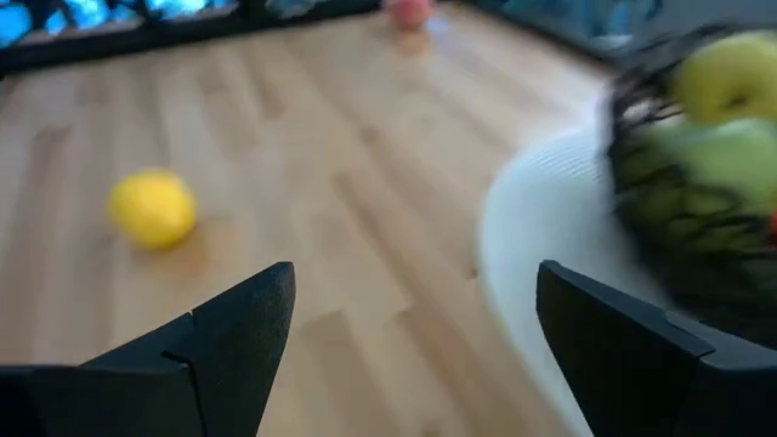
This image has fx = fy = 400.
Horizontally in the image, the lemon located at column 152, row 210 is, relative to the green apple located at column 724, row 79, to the left.
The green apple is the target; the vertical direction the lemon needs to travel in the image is up.
